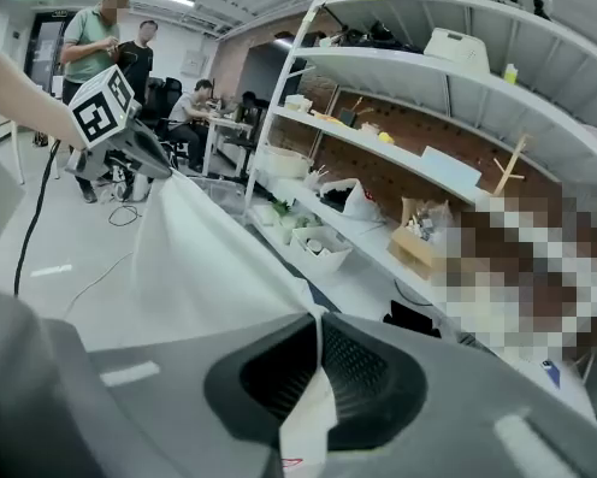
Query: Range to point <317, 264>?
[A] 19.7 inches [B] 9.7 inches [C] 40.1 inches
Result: C
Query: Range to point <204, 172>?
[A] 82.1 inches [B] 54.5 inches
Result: A
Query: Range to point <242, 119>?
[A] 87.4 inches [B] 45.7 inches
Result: A
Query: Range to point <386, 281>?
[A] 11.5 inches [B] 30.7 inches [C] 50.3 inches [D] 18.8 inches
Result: C
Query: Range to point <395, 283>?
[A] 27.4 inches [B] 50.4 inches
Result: B
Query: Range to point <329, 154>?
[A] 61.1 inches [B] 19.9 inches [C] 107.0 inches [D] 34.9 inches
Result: A
